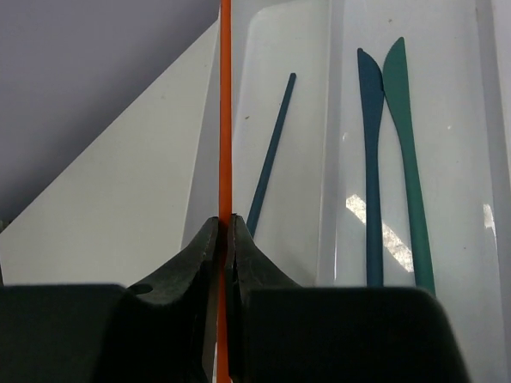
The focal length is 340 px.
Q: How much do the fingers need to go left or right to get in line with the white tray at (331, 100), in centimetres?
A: 6.3 centimeters to the right
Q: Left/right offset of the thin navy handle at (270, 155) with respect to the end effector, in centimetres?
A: 2.7 centimeters to the right
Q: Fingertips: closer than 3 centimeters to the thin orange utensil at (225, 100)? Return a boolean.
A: False
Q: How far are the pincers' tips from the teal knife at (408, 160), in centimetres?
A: 10.8 centimeters
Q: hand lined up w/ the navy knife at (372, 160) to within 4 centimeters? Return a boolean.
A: False
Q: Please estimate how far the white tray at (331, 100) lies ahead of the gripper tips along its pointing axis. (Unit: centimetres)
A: 9.1 centimeters
